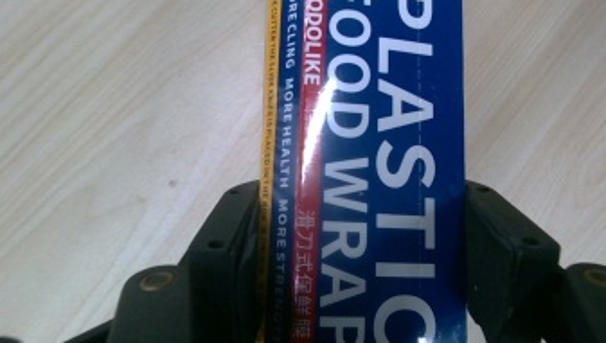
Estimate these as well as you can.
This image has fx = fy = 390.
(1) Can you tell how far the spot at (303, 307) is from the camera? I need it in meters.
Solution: 0.076 m
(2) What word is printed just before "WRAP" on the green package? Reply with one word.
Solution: Blue
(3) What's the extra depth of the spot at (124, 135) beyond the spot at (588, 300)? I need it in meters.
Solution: 0.123 m
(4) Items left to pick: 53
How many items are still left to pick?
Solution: 53 items
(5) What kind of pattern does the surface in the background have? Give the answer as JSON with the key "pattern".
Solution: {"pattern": "wood grain"}
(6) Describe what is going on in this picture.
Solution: A box of plastic food wrap is positioned between two black gripper fingers. The box is mostly blue with white lettering, plus a red stripe and a yellow edge. Behind it is a light surface with a wood-grain look.
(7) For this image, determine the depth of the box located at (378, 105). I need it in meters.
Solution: 0.085 m
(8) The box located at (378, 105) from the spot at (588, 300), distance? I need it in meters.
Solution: 0.052 m
